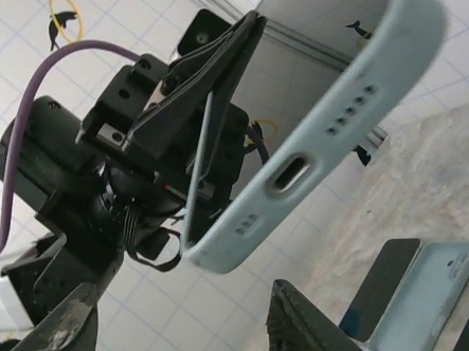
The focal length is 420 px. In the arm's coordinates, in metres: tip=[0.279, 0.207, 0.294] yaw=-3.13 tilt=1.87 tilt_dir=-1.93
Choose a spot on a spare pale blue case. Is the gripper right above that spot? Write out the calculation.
Spare pale blue case: pixel (428, 306)
Going straight down, the gripper lands: below the picture
Error right in the picture ≈ 0.069 m
Error up in the picture ≈ 0.336 m
Picture right, in the arm's axes = (cos(yaw), sin(yaw)) = (cos(-3.13), sin(-3.13)) = (-1.000, -0.012)
Picture up, in the arm's axes = (-sin(yaw), cos(yaw)) = (0.012, -1.000)
Move = error right * picture right + error up * picture up = 0.069 * (-1.000, -0.012) + 0.336 * (0.012, -1.000) = (-0.065, -0.337) m
Target = tip + move = (0.279, 0.207) + (-0.065, -0.337) = (0.214, -0.130) m
Distance to move = sqrt((-0.065)^2 + (-0.337)^2) = 0.343 m
Lined up (within 0.02 m)? 0.343 >= 0.02, so no
